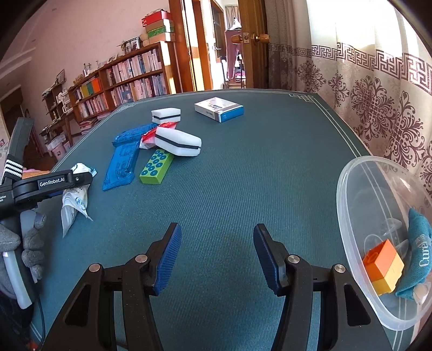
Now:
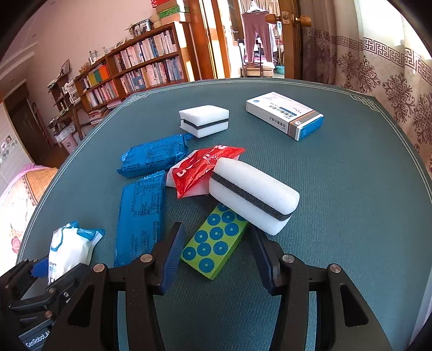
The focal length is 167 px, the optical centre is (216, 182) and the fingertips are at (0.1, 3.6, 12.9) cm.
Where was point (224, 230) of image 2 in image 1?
[159, 159]
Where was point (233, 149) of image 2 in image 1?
[171, 123]
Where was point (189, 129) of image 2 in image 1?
[156, 121]
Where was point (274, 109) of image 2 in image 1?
[209, 106]
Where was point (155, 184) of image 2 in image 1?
[133, 144]
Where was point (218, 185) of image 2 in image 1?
[157, 139]
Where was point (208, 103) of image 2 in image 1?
[171, 106]
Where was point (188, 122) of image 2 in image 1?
[155, 116]
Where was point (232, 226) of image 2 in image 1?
[163, 156]
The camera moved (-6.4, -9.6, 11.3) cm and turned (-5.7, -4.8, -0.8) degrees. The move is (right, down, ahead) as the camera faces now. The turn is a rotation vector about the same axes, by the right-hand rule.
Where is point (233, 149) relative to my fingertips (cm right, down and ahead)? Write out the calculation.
Match in image 1: (171, 123)
Lens distortion: too large to triangulate
Depth by eye ~ 13.5 cm
Right of the camera = (x - centre x) * depth / focal length = (233 - 216) * 13.5 / 167 = 1.4 cm
Down from the camera = (y - centre y) * depth / focal length = (149 - 182) * 13.5 / 167 = -2.7 cm
Offset = (right, down, depth) - fingertips = (1.4, -2.7, 13.5) - (0.1, 3.6, 12.9) = (1.3, -6.3, 0.6) cm
Between the fingers? no
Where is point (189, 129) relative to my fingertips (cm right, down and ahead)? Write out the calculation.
Match in image 1: (156, 121)
Lens distortion: too large to triangulate
Depth by eye ~ 20.4 cm
Right of the camera ~ -3.5 cm
Down from the camera ~ -6.9 cm
Offset = (right, down, depth) - fingertips = (-3.5, -6.9, 20.4) - (0.1, 3.6, 12.9) = (-3.6, -10.5, 7.5) cm
Between the fingers? no
